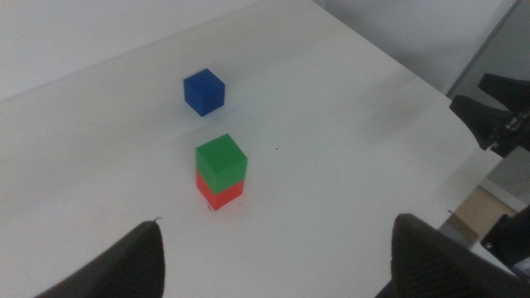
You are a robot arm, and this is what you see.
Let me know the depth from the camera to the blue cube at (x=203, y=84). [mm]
617 millimeters
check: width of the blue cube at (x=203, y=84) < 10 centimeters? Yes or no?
Yes
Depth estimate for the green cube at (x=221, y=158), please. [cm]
48.2 centimeters
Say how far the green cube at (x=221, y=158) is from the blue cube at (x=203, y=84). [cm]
18.7 centimeters
